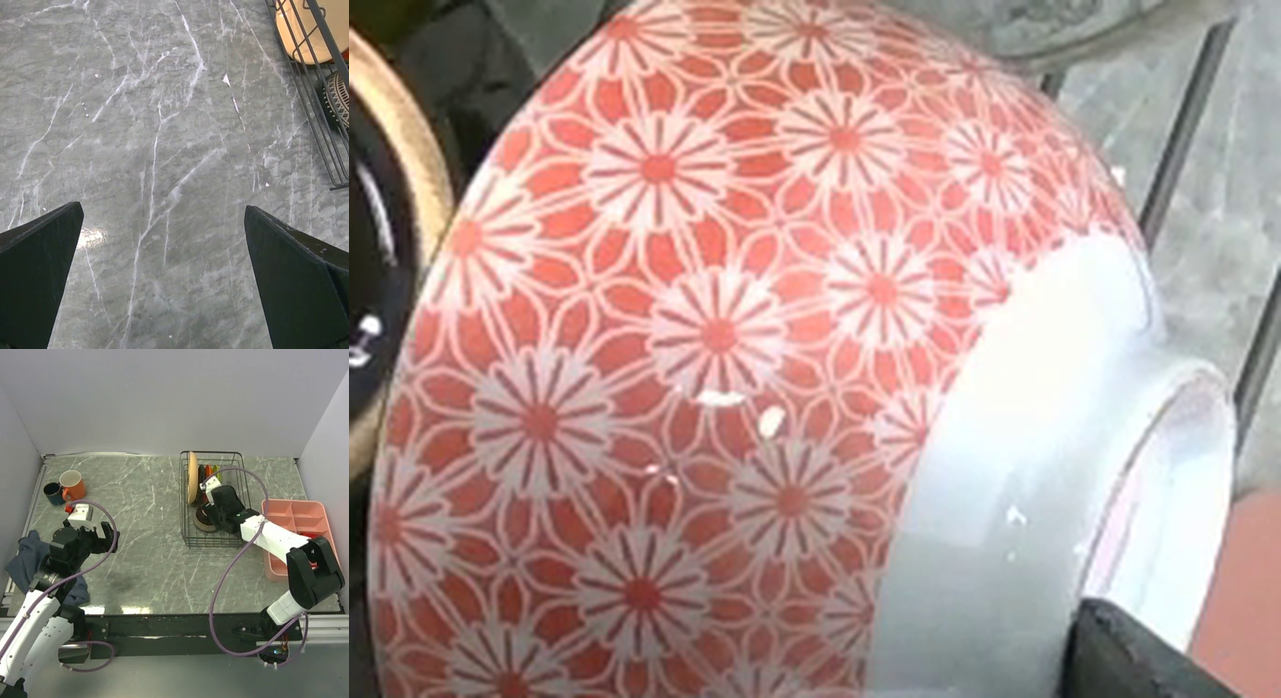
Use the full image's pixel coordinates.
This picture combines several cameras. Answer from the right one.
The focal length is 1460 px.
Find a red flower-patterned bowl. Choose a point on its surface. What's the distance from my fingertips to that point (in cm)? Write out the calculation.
Where the fingertips would meet: pixel (717, 630), depth ≈ 14.9 cm
Red flower-patterned bowl: pixel (743, 460), depth ≈ 12.6 cm
Forward = object depth - fingertip depth = 12.6 - 14.9 = -2.3 cm
Right of the fingertips ≈ 0.3 cm
Down from the fingertips ≈ -1.8 cm
Straight-line distance = √(forward² + right² + down²) = √((-2.3)² + 0.3² + (-1.8)²) = 2.9 cm
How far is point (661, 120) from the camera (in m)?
0.132
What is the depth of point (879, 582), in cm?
13.1
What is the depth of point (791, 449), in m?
0.127
